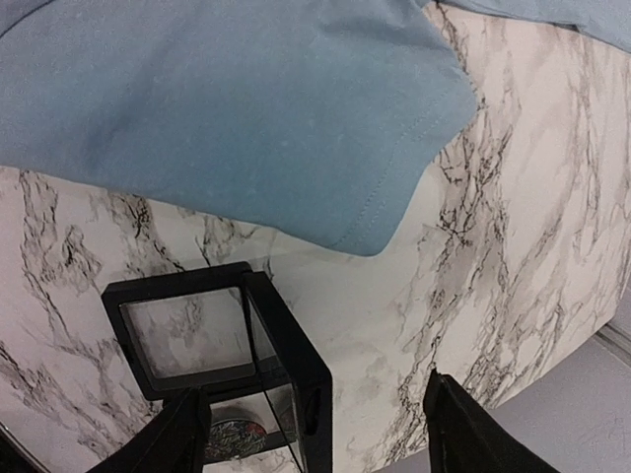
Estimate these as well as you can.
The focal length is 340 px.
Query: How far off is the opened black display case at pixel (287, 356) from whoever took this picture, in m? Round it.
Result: 0.09m from the camera.
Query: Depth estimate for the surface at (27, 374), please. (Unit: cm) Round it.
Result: Approximately 14cm.
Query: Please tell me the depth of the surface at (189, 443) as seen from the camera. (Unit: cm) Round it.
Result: Roughly 8cm.
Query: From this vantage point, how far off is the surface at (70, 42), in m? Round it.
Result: Maybe 0.09m.
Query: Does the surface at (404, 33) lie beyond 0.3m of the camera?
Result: no
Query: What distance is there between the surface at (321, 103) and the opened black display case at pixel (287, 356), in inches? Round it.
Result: Approximately 4in.
